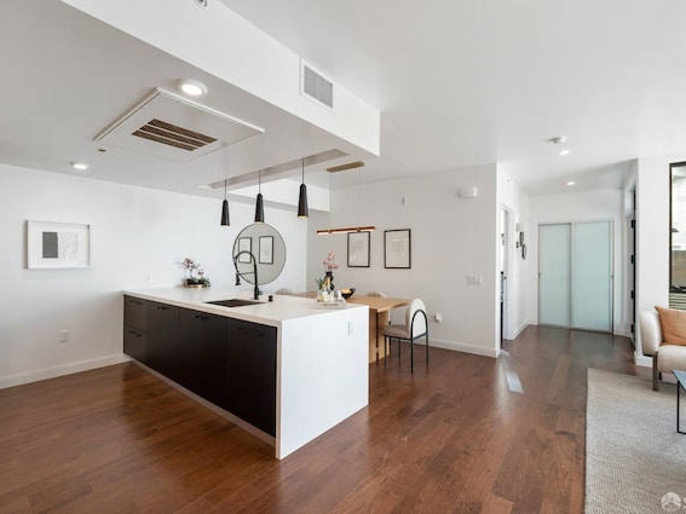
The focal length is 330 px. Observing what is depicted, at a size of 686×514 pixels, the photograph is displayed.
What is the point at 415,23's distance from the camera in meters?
1.77

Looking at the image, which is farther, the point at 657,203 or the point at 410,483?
the point at 657,203

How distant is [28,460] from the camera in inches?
87.9

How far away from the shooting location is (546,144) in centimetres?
356

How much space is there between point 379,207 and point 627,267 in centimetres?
439

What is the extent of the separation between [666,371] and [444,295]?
2.41 m

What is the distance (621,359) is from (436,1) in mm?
4838

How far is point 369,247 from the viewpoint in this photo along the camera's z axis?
5.65m

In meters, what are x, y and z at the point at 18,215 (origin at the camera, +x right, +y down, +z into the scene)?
(-3.33, -0.42, 3.54)

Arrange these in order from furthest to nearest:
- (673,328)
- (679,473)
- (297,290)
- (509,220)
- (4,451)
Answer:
(297,290), (509,220), (673,328), (4,451), (679,473)

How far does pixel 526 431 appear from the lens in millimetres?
2467

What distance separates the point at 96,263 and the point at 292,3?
12.5 feet

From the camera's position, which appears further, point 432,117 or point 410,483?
point 432,117

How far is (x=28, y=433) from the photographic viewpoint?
256 centimetres

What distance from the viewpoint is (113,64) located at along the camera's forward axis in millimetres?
1601

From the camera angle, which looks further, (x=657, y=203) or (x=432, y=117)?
(x=657, y=203)

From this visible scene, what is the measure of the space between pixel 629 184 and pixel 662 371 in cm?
316

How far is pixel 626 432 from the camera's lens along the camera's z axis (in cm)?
240

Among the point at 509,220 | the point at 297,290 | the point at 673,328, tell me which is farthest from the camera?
the point at 297,290

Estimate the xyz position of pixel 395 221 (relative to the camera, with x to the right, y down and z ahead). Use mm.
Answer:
(845, -564, 5291)

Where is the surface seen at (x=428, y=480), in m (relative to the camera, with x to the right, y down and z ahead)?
(0.51, 1.32, 1.93)

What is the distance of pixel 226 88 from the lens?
175 cm

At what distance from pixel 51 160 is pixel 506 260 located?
592 cm
